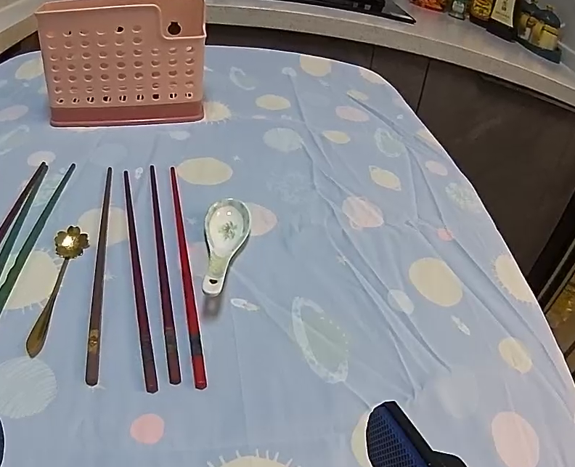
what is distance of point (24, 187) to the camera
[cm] 37.6 centimetres
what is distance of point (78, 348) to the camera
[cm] 26.1 centimetres
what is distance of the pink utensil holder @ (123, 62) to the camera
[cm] 44.2 centimetres
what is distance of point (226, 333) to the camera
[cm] 29.3 centimetres
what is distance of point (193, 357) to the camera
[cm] 27.3 centimetres
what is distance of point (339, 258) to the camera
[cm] 36.7 centimetres
